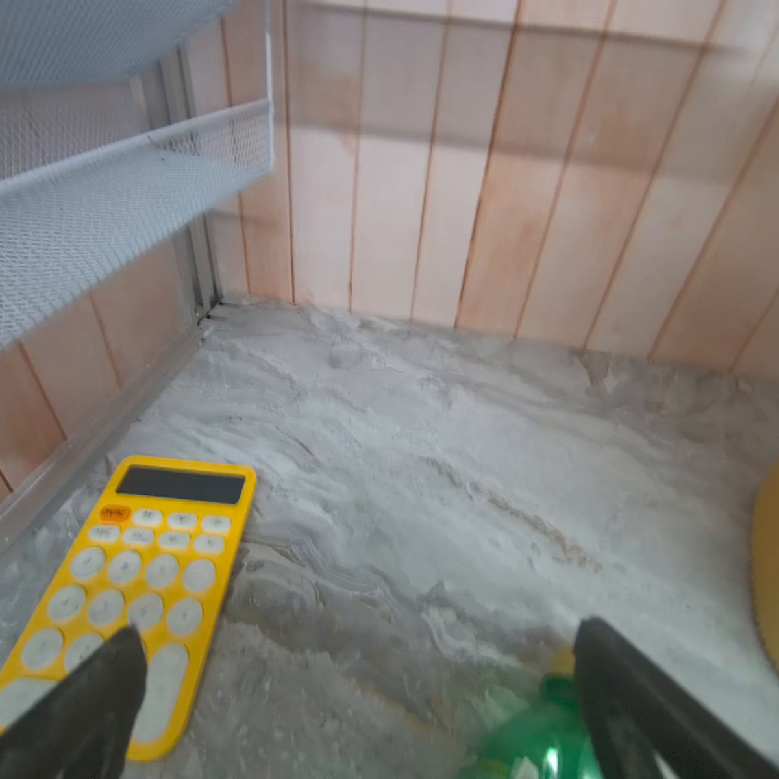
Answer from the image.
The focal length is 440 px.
If air were blown at the yellow calculator from the outside inward toward the photo's middle, which way would the yellow calculator be pushed, right or left? Answer: right
Is the pixel column number of the yellow calculator higher than that of the image's centre column? Answer: no
In photo terms, if a rope tied to the crumpled green bottle @ (525,735) is pulled rightwards, does the crumpled green bottle @ (525,735) move toward the centre or away from the centre? Answer: away from the centre
If this photo were printed on thin paper and viewed from the front, which side would the crumpled green bottle @ (525,735) be on, right or left? Answer: right
